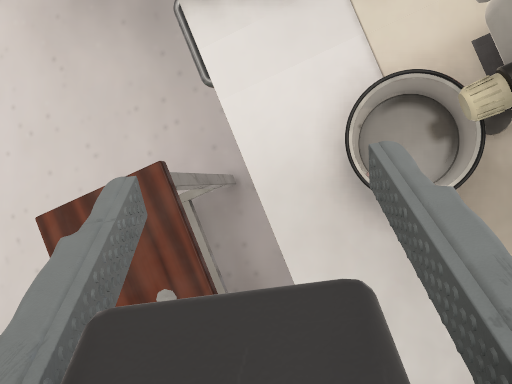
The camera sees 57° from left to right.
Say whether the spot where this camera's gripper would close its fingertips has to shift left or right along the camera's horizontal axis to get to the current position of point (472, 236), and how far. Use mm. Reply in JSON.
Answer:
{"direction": "right", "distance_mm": 49}

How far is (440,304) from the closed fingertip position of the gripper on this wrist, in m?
0.08

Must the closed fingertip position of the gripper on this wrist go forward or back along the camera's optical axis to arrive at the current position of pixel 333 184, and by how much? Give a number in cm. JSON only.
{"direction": "forward", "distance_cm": 23.5}

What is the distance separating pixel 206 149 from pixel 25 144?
1.741 ft

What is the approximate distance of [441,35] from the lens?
38.1 centimetres

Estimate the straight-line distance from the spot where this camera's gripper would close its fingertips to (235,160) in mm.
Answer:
1038

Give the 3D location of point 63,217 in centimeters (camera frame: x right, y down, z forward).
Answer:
(-32.3, 4.3, 79.3)

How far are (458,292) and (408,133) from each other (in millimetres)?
309

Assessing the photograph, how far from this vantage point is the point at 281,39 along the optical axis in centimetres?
41.0

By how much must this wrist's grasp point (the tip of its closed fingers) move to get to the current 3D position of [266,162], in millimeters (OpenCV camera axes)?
(10, -22, 247)

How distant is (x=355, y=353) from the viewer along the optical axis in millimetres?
41

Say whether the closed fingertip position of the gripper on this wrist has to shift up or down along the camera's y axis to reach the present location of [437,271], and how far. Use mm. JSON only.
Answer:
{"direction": "down", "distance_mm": 22}

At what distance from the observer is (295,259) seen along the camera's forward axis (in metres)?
0.41

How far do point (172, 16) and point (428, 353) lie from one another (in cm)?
108.4

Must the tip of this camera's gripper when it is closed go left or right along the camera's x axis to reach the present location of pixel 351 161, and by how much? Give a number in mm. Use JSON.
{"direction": "right", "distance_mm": 66}

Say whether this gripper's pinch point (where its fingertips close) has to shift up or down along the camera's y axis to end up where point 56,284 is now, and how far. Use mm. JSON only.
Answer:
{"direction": "down", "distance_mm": 26}

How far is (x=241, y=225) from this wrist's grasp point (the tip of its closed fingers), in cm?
104.0

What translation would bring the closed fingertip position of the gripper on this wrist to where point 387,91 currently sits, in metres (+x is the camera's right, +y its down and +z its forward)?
(0.098, -0.070, 0.180)

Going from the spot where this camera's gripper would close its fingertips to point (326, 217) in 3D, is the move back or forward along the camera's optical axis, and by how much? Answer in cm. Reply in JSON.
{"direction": "forward", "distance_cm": 23.7}

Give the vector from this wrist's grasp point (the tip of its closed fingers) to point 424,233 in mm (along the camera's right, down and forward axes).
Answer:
(41, 14, -56)
